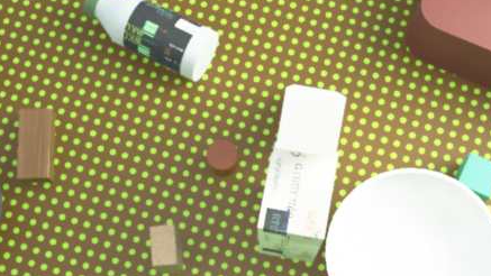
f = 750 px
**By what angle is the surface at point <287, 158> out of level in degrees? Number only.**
0

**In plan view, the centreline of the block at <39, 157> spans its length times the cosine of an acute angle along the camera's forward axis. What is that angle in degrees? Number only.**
2

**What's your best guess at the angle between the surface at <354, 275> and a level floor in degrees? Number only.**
36

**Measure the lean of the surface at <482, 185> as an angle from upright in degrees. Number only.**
89

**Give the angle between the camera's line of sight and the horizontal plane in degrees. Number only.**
73

